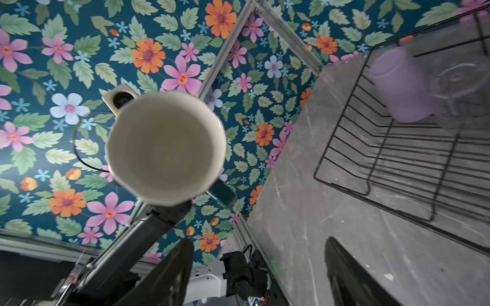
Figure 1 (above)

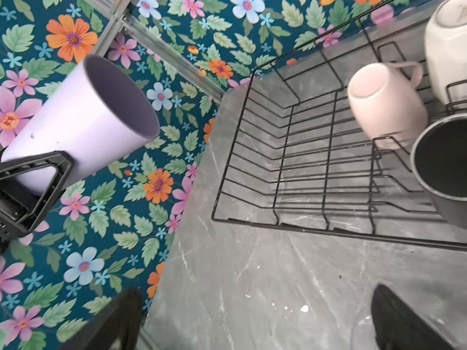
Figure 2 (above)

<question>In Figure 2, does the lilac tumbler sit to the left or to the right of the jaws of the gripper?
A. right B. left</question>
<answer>B. left</answer>
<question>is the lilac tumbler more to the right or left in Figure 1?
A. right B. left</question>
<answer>A. right</answer>
